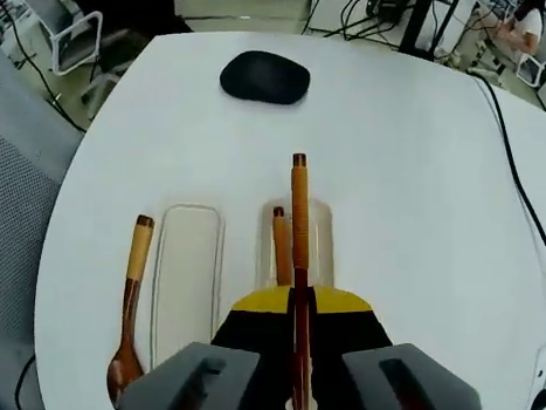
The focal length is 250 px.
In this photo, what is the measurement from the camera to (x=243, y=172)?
0.696ft

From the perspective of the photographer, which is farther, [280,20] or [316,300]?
[280,20]

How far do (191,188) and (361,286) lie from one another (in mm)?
162

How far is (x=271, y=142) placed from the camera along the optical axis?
22.4cm

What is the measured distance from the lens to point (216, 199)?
203 mm

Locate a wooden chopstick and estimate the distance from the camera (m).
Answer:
[298, 219], 0.133 m

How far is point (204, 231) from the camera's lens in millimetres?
193

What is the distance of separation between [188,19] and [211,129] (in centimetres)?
228.1

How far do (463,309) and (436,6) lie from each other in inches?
69.30

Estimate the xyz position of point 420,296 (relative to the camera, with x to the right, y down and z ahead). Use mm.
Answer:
(116, 79, 166)

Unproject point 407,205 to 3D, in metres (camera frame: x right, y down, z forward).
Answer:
(0.119, 0.003, 0.197)

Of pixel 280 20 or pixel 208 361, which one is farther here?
pixel 280 20

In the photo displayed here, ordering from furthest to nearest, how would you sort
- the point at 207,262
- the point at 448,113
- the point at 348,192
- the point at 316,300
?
the point at 448,113, the point at 348,192, the point at 207,262, the point at 316,300

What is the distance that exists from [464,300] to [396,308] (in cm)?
7.3

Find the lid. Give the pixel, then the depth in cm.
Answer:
[186,278], 17.8 cm

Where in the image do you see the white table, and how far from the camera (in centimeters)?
(413, 196), 20.0 centimeters

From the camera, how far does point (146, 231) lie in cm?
18.8

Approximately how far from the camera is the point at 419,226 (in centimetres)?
18.9

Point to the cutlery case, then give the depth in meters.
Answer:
(323, 237), 0.186 meters

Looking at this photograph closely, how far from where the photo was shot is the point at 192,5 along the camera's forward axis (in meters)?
1.840

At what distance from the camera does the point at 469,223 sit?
18.7 centimetres
